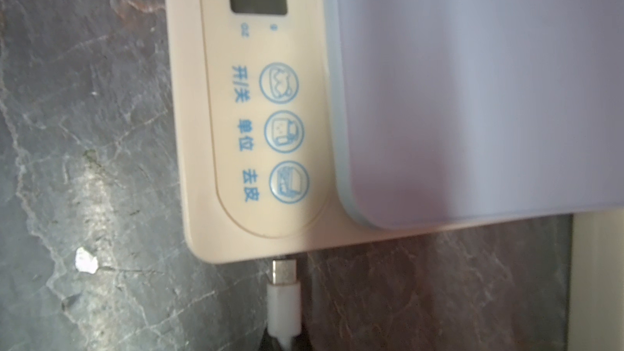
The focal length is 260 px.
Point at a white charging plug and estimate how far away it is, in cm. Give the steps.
Position in the image: (285, 308)
Edge pixels: (267, 305), (301, 305)
Span in pixels = 301 − 267 = 34 px
Actual span ≈ 1.1 cm
Distance from the camera = focal length × actual span ÷ span in pixels = 260 × 1.1 ÷ 34 = 8.4 cm
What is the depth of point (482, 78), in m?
0.09
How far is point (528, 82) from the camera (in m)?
0.09
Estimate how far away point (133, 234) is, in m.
0.09
